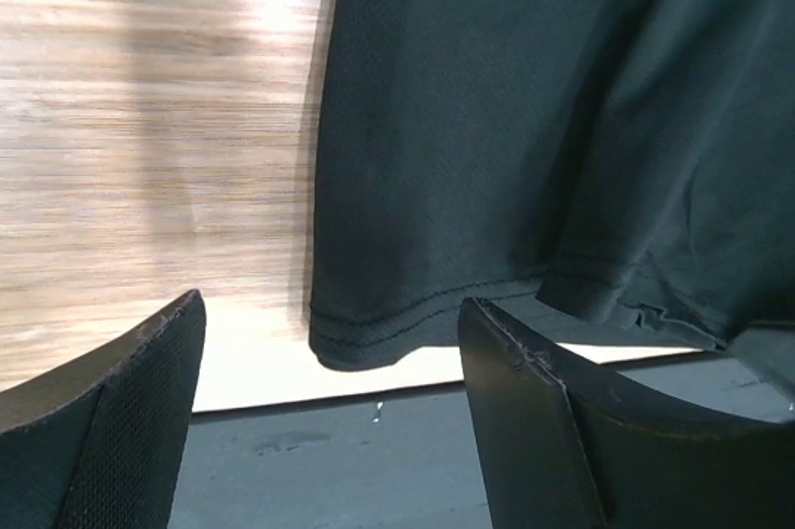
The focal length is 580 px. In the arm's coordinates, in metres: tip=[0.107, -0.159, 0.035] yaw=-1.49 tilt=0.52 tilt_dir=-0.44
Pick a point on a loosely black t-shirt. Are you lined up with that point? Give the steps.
Loosely black t-shirt: pixel (569, 133)
Going straight down, the gripper lands at: (313, 268)
Gap right in the picture ≈ 0.080 m
Gap up in the picture ≈ 0.036 m
Picture right, in the arm's axes = (cos(yaw), sin(yaw)) = (cos(-1.49), sin(-1.49)) = (0.081, -0.997)
Picture up, in the arm's axes = (-sin(yaw), cos(yaw)) = (0.997, 0.081)
Move = gap right × picture right + gap up × picture up = 0.080 × (0.081, -0.997) + 0.036 × (0.997, 0.081) = (0.042, -0.077) m
New position = tip + move = (0.107, -0.159) + (0.042, -0.077) = (0.149, -0.236) m
Length of the move = √(0.042² + (-0.077)²) = 0.088 m
Lined up (within 0.02 m)? 0.088 ≥ 0.02, so no
